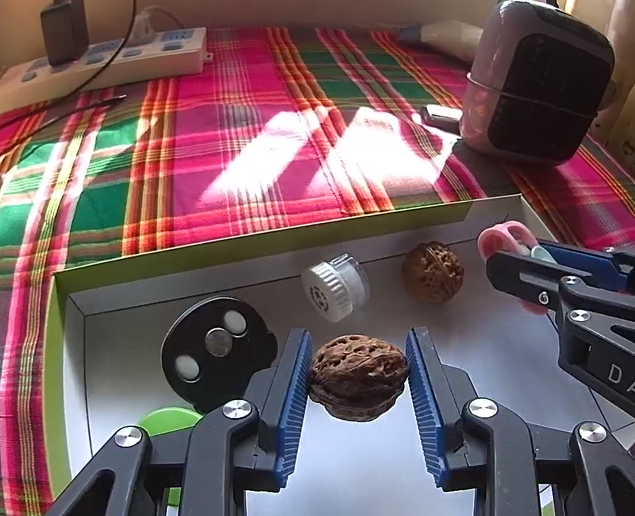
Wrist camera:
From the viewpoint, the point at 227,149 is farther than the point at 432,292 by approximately 0.074 m.
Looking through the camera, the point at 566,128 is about 0.229 m away.
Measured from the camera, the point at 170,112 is 0.259 m away.
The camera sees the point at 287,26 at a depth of 0.417 m.
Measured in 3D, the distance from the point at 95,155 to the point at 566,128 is 0.358 m.
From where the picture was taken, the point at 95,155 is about 0.225 m away.
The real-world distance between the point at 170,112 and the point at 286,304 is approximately 0.192 m.
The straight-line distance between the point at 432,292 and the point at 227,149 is 0.163 m.
